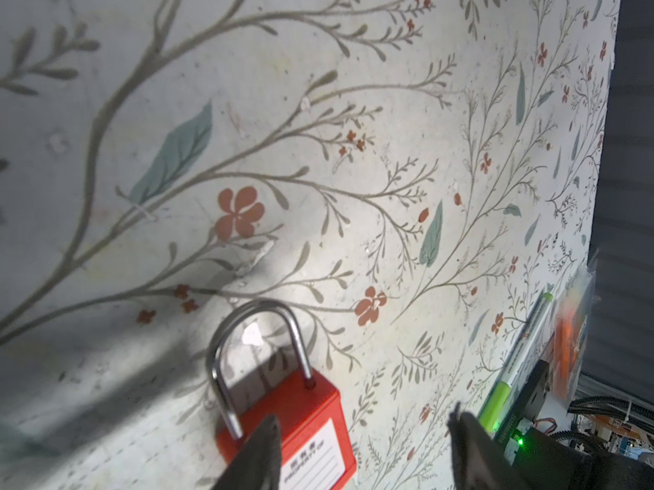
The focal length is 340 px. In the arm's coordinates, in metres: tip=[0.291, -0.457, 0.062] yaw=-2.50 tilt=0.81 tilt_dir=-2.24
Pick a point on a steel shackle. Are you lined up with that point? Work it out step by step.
Steel shackle: at (299, 348)
Where the gripper would land if it went straight down: (275, 363)
Gap right in the picture ≈ 0.006 m
Gap up in the picture ≈ 0.005 m
Picture right, in the arm's axes = (cos(yaw), sin(yaw)) = (cos(-2.50), sin(-2.50)) = (-0.801, -0.598)
Picture up, in the arm's axes = (-sin(yaw), cos(yaw)) = (0.598, -0.801)
Move = gap right × picture right + gap up × picture up = 0.006 × (-0.801, -0.598) + 0.005 × (0.598, -0.801) = (-0.002, -0.008) m
New position = tip + move = (0.291, -0.457) + (-0.002, -0.008) = (0.289, -0.465) m
Distance to move = √((-0.002)² + (-0.008)²) = 0.008 m
Lined up (within 0.02 m)? 0.008 < 0.02, so yes
